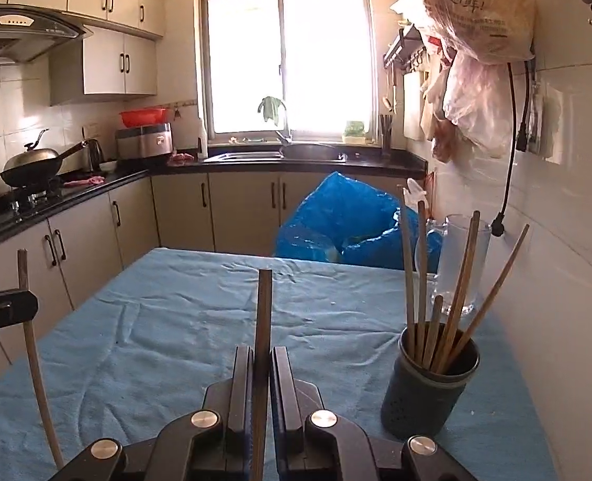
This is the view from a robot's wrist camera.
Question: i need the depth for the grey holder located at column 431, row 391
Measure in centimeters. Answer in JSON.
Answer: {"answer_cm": 23.5}

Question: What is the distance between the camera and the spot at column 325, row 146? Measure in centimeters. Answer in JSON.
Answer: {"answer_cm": 154.8}

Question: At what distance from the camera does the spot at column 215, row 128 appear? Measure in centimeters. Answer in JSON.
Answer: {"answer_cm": 213.8}

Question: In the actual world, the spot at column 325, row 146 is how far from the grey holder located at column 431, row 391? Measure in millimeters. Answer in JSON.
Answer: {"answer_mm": 1439}

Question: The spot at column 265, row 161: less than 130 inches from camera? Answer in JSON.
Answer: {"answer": true}

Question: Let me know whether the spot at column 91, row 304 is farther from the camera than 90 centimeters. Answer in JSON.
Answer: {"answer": false}

